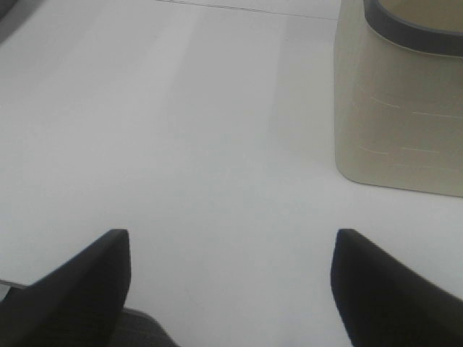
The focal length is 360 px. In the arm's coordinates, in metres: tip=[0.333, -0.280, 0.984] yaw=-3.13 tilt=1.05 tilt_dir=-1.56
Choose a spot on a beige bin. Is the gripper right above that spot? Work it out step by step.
Beige bin: at (393, 123)
Spot straight below the gripper: below the image
Gap right in the image ≈ 0.157 m
Gap up in the image ≈ 0.190 m
Image right, in the arm's axes = (cos(yaw), sin(yaw)) = (cos(-3.13), sin(-3.13)) = (-1.000, -0.012)
Image up, in the arm's axes = (-sin(yaw), cos(yaw)) = (0.012, -1.000)
Move = gap right × image right + gap up × image up = 0.157 × (-1.000, -0.012) + 0.190 × (0.012, -1.000) = (-0.155, -0.192) m
New position = tip + move = (0.333, -0.280) + (-0.155, -0.192) = (0.178, -0.472) m
Length of the move = √((-0.155)² + (-0.192)²) = 0.247 m
Lined up (within 0.02 m)? 0.247 ≥ 0.02, so no
